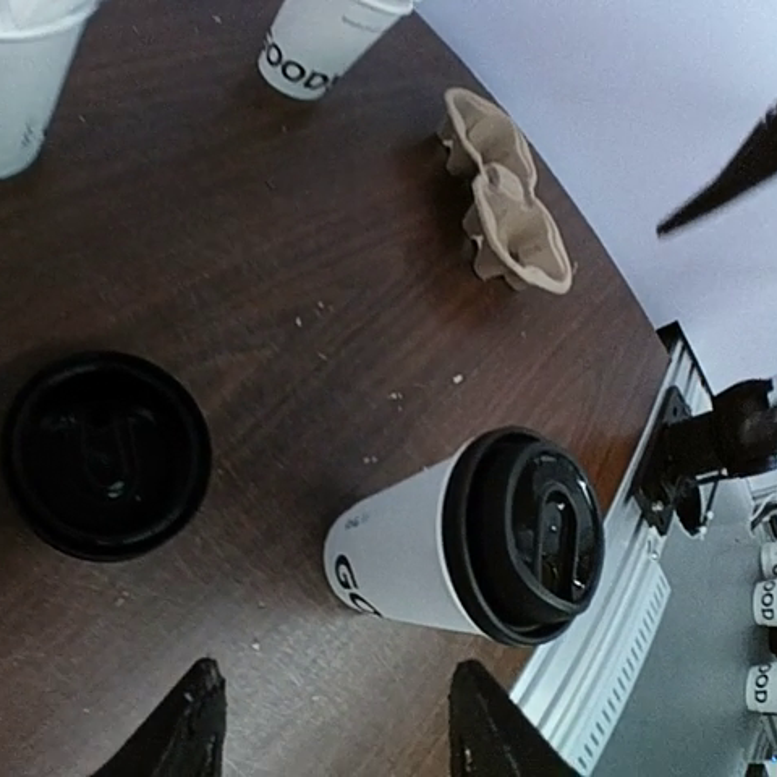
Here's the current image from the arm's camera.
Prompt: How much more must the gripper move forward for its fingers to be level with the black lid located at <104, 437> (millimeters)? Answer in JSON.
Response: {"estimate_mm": 134}

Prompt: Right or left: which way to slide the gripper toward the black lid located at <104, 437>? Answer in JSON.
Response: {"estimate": "left"}

